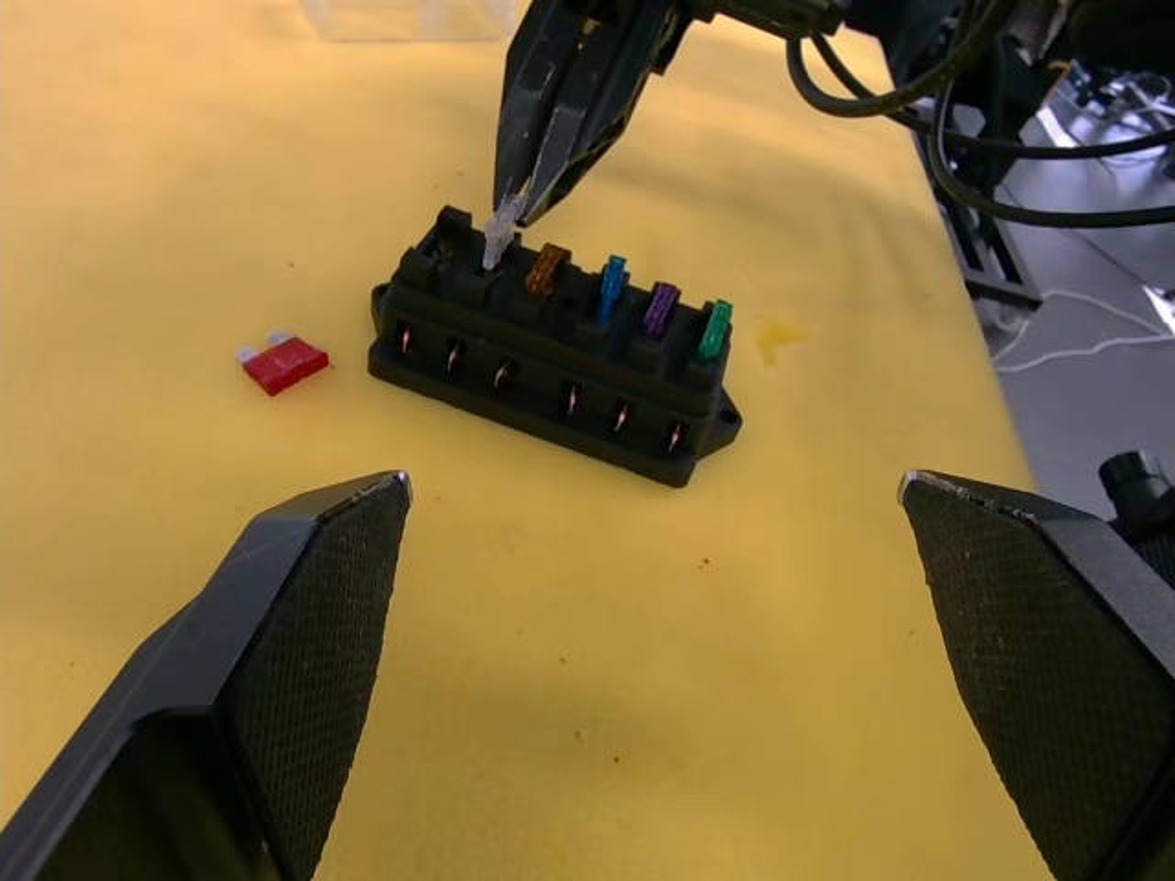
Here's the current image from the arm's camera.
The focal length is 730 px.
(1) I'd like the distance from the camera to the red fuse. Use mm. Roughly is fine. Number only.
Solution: 197
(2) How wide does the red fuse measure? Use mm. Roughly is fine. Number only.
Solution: 18
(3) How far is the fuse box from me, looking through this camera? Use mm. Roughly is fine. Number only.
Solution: 188
